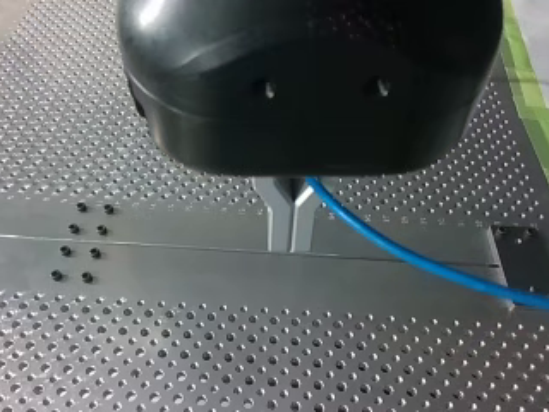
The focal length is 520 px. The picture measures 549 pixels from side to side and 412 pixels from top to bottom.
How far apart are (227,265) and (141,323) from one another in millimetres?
103

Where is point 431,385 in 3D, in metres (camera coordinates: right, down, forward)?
(0.136, 0.156, 0.458)

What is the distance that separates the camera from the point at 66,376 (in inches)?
17.44

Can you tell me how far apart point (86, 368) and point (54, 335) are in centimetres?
4.8

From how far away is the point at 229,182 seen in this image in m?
0.608

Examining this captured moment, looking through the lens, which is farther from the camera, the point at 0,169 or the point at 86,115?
the point at 86,115

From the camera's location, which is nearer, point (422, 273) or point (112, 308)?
point (112, 308)

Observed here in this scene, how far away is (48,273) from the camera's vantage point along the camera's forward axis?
0.510 meters

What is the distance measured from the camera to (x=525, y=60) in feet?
2.611

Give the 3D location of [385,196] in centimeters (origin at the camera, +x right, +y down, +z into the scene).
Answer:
(12.6, -1.1, 60.2)

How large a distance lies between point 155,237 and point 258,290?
127mm

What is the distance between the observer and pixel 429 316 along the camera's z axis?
50.3 cm

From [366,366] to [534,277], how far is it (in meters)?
0.204

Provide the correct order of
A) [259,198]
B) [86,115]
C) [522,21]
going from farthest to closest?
1. [522,21]
2. [86,115]
3. [259,198]

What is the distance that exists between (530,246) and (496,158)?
136 millimetres

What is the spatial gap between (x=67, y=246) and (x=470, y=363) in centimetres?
40.7

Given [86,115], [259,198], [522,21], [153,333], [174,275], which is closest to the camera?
[153,333]

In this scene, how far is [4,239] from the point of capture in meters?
0.535

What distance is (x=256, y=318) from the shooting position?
1.611 ft

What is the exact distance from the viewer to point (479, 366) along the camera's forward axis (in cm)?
47.2

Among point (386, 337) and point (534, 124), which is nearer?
point (386, 337)

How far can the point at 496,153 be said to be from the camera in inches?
25.87

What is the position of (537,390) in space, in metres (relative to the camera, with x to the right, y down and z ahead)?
(0.228, 0.160, 0.460)
